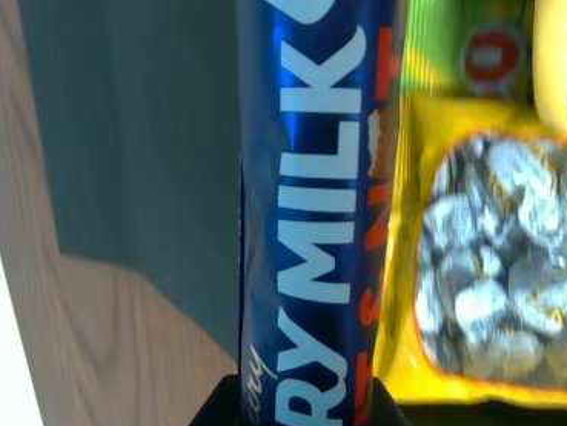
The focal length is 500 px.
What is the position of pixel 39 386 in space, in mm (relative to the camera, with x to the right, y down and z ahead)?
(-210, 149, 428)

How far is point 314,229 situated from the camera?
62 millimetres

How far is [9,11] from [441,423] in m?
0.35

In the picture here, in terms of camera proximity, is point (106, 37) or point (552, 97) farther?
point (106, 37)

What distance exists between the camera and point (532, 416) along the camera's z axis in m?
0.15

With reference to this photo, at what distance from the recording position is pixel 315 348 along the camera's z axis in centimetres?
6.5

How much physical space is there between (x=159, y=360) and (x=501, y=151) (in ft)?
0.87

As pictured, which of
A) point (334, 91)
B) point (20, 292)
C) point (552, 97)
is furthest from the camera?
point (20, 292)

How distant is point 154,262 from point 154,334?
2.13 inches

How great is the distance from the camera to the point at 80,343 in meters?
0.38

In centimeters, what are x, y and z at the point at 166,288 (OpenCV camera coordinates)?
(-7.3, 4.7, 31.5)

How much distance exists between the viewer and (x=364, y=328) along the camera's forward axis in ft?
0.22

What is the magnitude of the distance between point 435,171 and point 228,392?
10.9cm

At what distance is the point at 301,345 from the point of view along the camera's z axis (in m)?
0.07

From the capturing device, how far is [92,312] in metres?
0.36

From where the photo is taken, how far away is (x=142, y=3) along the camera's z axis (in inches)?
10.65

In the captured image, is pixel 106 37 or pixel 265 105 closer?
pixel 265 105

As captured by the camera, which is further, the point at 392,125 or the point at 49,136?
the point at 49,136

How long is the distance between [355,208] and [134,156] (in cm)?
26.0

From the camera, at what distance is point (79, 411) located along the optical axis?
0.41 m

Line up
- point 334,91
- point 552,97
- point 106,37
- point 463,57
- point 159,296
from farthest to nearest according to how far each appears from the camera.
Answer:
point 159,296 → point 106,37 → point 463,57 → point 552,97 → point 334,91

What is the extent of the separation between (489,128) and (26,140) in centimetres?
31.6

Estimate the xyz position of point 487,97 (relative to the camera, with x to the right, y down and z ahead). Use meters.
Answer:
(0.071, -0.040, 0.173)
